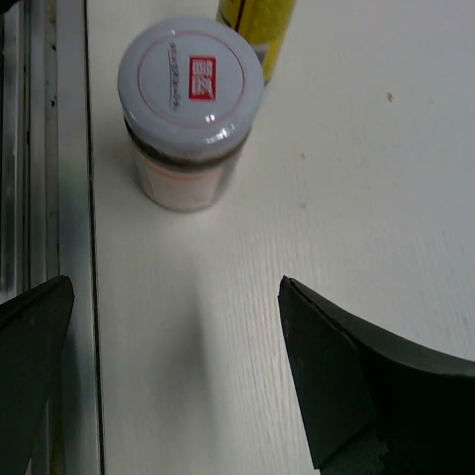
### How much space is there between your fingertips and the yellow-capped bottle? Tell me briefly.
14.3 cm from the fingertips.

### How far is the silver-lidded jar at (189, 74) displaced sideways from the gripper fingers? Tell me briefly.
0.5 cm to the right, roughly.

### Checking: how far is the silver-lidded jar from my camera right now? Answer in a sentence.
I'd say 15.9 cm.

